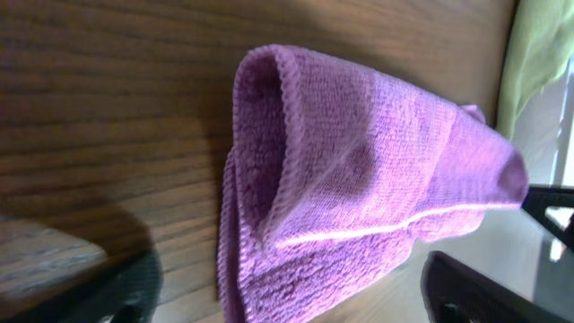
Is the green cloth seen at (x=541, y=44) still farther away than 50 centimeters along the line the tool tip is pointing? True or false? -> false
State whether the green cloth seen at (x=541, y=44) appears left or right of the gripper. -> right
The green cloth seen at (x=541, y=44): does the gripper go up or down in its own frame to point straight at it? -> up
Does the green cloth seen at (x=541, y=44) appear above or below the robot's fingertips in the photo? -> above
